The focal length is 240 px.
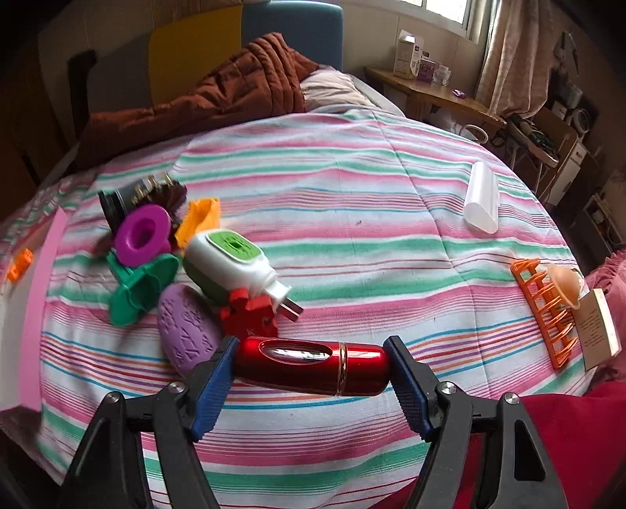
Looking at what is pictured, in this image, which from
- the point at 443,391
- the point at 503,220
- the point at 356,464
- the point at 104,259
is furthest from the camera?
the point at 503,220

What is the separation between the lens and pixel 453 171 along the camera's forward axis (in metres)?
0.31

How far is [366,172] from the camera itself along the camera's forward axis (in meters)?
0.28

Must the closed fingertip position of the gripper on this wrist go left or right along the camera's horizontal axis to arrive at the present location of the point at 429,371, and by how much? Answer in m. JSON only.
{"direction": "right", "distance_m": 0.046}

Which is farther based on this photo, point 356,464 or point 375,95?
point 375,95

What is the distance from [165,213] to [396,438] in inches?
9.35

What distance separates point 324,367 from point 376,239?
0.507 feet

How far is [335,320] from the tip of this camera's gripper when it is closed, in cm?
4.6

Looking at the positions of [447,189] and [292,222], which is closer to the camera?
[292,222]

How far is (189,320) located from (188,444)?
104 millimetres

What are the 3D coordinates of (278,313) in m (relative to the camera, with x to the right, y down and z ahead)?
(-0.024, 0.029, 0.174)

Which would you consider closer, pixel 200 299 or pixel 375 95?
pixel 200 299

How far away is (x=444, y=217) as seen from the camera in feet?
0.80

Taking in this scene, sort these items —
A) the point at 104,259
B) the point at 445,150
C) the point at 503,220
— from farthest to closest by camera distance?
the point at 445,150 → the point at 503,220 → the point at 104,259

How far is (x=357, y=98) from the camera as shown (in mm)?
435

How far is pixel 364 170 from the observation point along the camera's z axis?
0.28 m

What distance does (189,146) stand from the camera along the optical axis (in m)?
0.30

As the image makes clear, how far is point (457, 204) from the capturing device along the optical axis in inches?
10.17

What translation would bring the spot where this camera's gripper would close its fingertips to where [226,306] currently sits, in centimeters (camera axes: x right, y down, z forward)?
(-5.5, -1.6, 1.6)

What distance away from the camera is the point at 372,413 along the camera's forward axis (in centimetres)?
13.1

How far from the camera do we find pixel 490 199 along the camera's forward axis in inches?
9.40

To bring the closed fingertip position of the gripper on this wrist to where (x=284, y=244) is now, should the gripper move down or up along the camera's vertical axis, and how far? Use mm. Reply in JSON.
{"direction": "up", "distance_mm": 63}

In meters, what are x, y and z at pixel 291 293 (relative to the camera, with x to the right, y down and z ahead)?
(-0.015, 0.015, 0.185)

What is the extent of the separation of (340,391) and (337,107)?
49.5 centimetres

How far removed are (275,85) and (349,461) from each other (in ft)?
1.77

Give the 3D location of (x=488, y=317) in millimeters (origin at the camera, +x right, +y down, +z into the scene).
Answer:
(162, 40, 174)

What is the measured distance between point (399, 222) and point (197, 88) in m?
0.47
